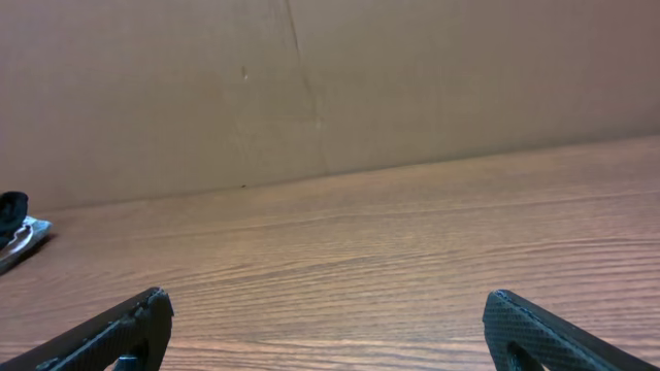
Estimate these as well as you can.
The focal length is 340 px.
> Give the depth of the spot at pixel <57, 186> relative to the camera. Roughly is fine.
77 centimeters
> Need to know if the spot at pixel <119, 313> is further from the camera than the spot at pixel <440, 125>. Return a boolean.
false
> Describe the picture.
A mostly bare wooden surface stands before a plain beige wall or panel, with a dark and silvery object at the left edge and two black gripper fingers at the bottom corners.
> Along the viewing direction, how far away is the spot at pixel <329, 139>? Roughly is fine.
62 centimeters
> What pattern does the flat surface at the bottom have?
It has a streaky wood grain pattern.
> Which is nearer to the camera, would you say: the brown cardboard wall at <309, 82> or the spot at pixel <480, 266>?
the spot at pixel <480, 266>
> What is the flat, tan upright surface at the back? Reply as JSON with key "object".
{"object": "wall or panel"}
